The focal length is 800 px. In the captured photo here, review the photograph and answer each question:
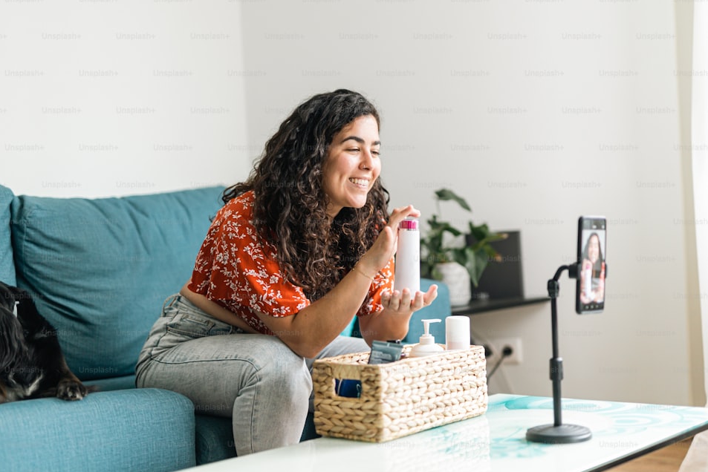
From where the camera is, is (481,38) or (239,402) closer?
(239,402)

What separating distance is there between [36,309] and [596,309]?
4.04 ft

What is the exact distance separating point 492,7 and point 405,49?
0.36m

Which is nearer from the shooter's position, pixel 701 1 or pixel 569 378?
pixel 701 1

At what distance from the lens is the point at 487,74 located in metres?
2.87

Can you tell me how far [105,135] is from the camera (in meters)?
2.66

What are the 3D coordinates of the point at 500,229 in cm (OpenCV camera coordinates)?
(53, -2, 288)

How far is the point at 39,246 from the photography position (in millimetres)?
2009

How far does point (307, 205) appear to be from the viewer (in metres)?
1.72

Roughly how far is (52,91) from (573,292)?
6.01 ft

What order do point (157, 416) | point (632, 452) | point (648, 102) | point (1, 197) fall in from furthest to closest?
point (648, 102) > point (1, 197) > point (157, 416) > point (632, 452)

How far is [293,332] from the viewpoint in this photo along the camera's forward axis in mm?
1616

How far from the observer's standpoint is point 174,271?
2.20 metres

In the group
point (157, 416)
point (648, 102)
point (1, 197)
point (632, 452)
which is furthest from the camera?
point (648, 102)

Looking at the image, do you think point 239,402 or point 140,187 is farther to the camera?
point 140,187

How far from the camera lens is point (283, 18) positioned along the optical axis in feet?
10.5

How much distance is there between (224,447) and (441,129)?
1.67 metres

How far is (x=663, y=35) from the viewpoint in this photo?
102 inches

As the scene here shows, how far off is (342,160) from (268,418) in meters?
0.57

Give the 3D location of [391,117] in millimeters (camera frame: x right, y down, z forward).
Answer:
(144, -452, 3035)

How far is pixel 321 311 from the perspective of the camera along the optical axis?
159 cm

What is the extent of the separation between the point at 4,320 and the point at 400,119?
179 centimetres

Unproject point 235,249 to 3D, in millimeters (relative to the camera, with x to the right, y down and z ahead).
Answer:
(-247, 29, 1656)
